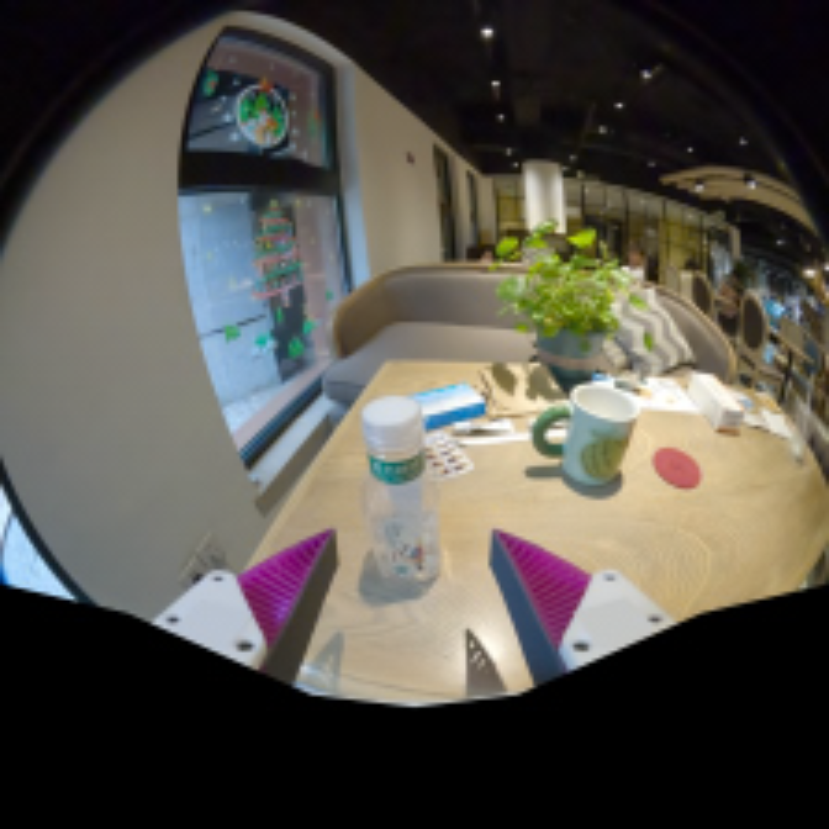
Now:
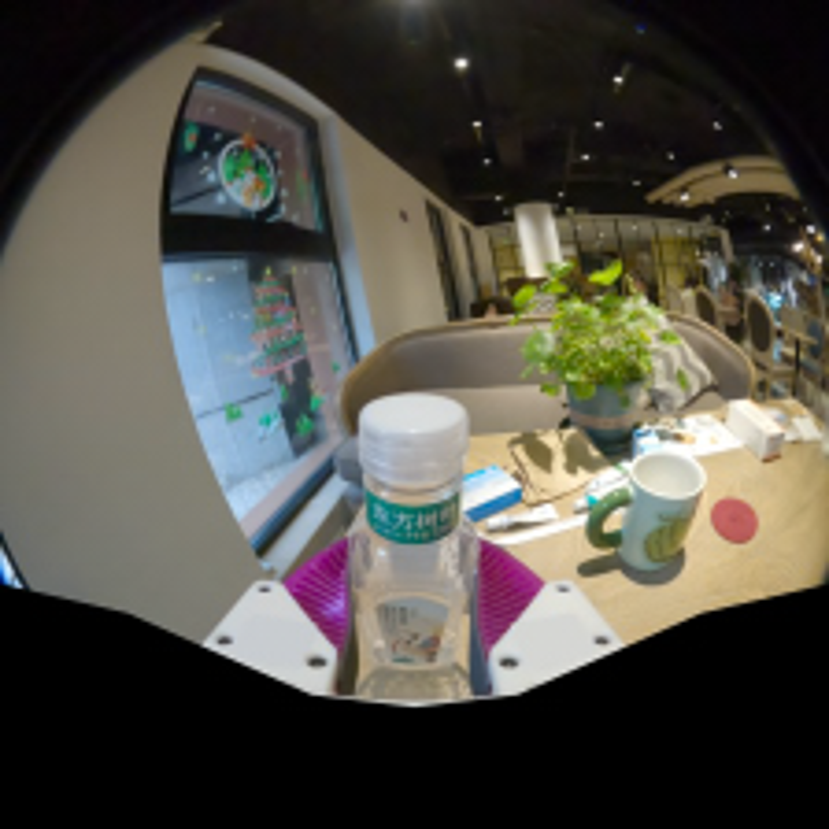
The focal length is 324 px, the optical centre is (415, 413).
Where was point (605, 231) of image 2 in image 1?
[612, 200]
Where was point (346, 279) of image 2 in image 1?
[347, 214]
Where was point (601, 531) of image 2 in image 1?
[544, 438]
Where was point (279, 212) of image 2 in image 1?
[288, 149]
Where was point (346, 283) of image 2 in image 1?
[346, 217]
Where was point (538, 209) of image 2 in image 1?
[547, 167]
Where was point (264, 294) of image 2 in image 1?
[268, 224]
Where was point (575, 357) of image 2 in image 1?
[544, 301]
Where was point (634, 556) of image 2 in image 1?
[573, 468]
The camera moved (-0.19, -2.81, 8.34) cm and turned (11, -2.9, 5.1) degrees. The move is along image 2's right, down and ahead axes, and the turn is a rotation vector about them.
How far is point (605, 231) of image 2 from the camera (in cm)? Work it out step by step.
In image 1: (612, 200)
Lens distortion: too large to triangulate
Estimated depth ≈ 459.5 cm
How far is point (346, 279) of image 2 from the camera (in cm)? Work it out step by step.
In image 1: (347, 214)
Lens distortion: too large to triangulate
Estimated depth ≈ 165.1 cm
